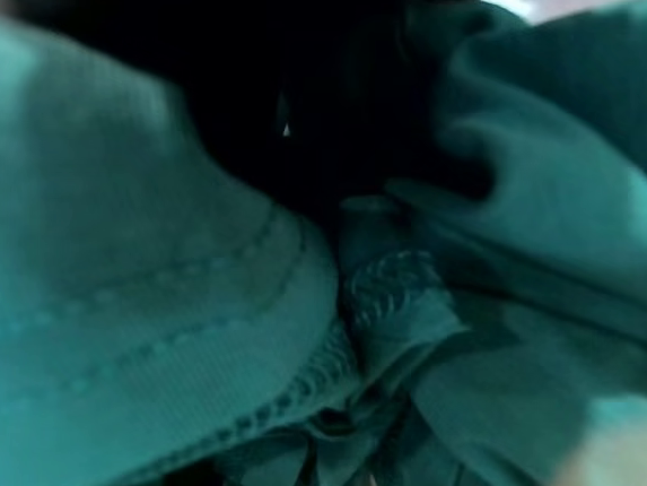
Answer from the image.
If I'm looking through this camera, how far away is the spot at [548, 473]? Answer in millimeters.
about 71 millimeters
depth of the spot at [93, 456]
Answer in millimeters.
about 59 millimeters
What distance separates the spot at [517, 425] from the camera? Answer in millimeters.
about 73 millimeters
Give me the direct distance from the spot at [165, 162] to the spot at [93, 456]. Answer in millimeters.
about 51 millimeters
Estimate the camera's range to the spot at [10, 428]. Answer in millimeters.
about 54 millimeters
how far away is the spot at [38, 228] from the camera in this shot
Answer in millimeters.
about 53 millimeters
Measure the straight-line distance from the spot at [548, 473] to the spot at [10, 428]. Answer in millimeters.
about 97 millimeters
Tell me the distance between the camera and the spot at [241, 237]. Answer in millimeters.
about 70 millimeters
